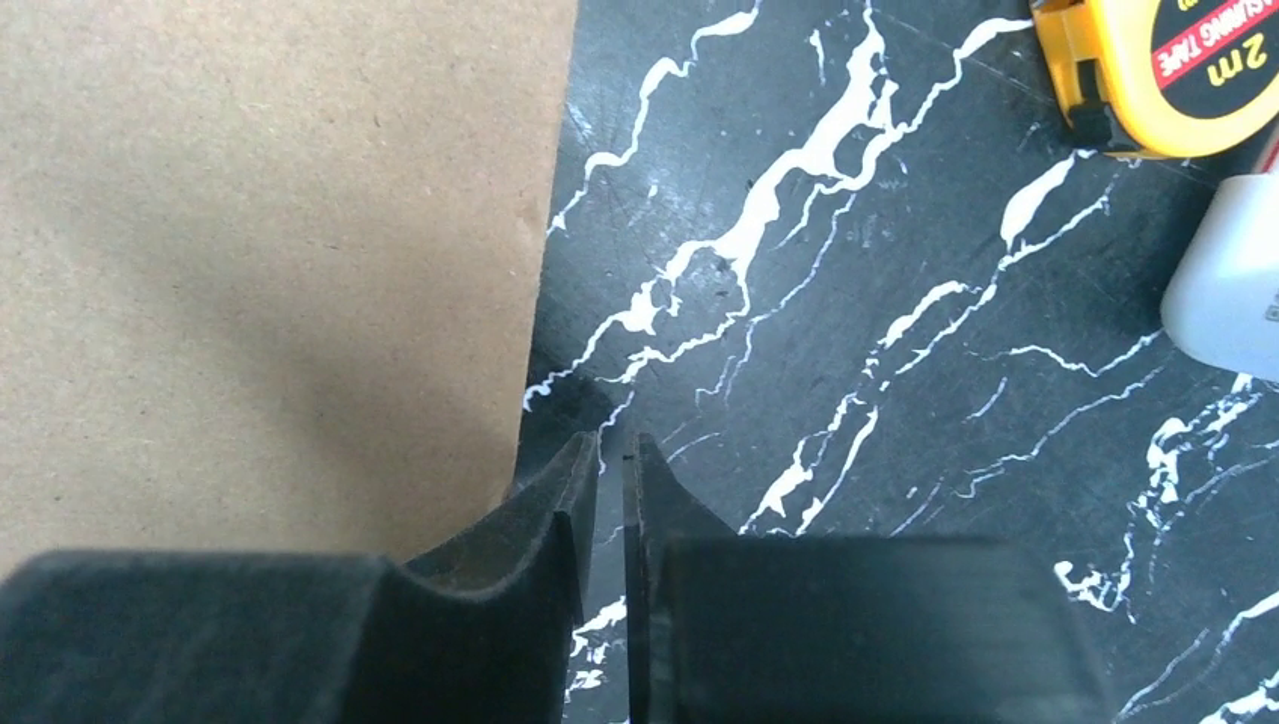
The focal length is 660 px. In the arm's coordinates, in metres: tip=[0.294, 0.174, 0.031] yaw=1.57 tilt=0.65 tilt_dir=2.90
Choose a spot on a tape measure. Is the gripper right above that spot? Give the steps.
Tape measure: at (1160, 64)
Going straight down, the gripper lands at: (596, 423)
Error right in the image ≈ 0.126 m
Error up in the image ≈ 0.084 m
Image right, in the arm's axes = (cos(yaw), sin(yaw)) = (cos(1.57), sin(1.57)) = (0.001, 1.000)
Image up, in the arm's axes = (-sin(yaw), cos(yaw)) = (-1.000, 0.001)
Move = error right * image right + error up * image up = 0.126 * (0.001, 1.000) + 0.084 * (-1.000, 0.001) = (-0.084, 0.126) m
Target = tip + move = (0.294, 0.174) + (-0.084, 0.126) = (0.210, 0.300) m
Length of the move = sqrt((-0.084)^2 + 0.126^2) = 0.151 m
Lined up (within 0.02 m)? 0.151 >= 0.02, so no
